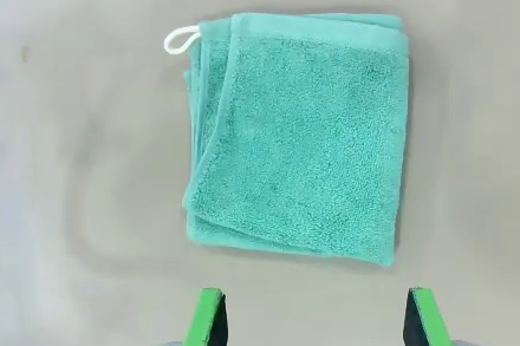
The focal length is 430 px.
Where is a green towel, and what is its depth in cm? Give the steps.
Location: (299, 97)
Edge pixels: (290, 252), (299, 17)
Apparent size = sqrt((299 - 290)^2 + (252 - 17)^2) = 235 px
True size: about 18.8 cm
Depth = focal length * true size / apparent size = 430 * 18.8 / 235 = 34.4 cm
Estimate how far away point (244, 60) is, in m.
0.337
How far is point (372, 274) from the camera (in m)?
0.343
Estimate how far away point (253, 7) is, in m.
0.337
